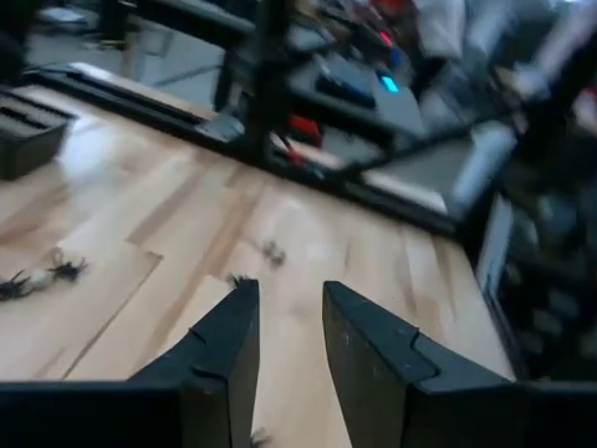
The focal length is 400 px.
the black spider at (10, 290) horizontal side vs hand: left
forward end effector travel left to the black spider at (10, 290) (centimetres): 17.0
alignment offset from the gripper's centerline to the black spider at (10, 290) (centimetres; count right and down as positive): (-19.6, 9.2)
